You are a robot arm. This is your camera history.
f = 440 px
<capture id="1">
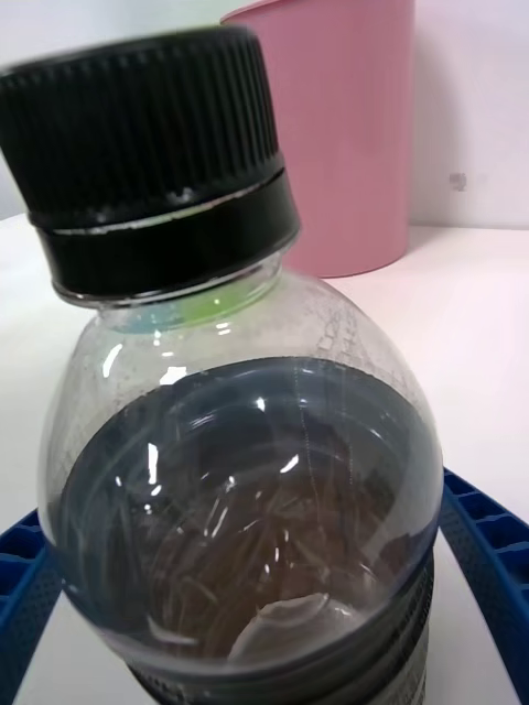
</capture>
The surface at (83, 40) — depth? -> 63.4 cm
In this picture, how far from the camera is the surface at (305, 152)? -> 36.0 cm
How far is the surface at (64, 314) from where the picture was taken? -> 45.9 cm
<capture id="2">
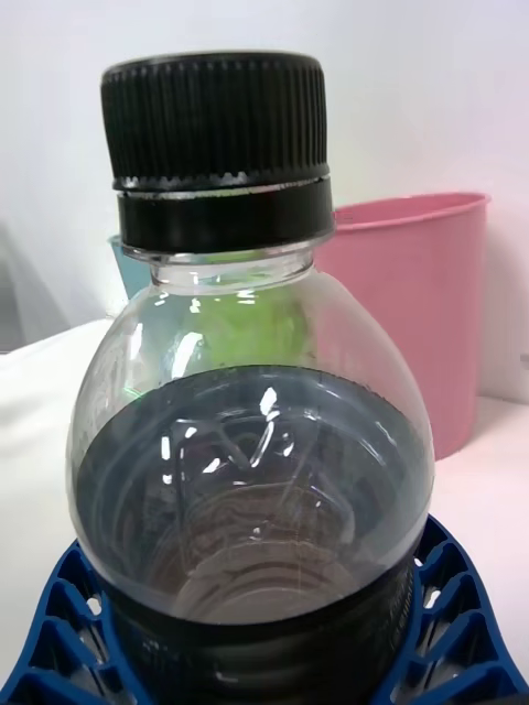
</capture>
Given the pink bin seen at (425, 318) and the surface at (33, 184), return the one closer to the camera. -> the pink bin seen at (425, 318)
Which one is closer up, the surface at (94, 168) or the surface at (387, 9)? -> the surface at (387, 9)
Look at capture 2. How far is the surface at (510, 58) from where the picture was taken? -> 35.7 cm
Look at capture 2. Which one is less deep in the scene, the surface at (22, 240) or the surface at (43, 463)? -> the surface at (43, 463)
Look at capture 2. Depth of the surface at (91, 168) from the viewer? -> 85.0 cm
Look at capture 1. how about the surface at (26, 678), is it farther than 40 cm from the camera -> no
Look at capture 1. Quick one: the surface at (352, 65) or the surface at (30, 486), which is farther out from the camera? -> the surface at (352, 65)
